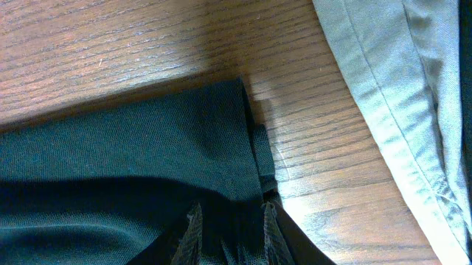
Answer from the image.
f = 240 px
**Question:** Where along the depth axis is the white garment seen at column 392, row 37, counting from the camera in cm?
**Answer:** About 10.9 cm.

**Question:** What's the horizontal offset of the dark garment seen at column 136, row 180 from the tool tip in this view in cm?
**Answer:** Left: 5.5 cm.

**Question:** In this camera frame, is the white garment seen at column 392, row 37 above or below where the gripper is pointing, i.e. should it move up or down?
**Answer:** Up.

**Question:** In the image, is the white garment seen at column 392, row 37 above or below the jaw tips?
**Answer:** Above.

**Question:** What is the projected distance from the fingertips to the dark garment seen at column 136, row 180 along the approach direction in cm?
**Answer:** About 3.9 cm.

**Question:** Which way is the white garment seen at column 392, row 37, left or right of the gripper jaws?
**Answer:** Right.

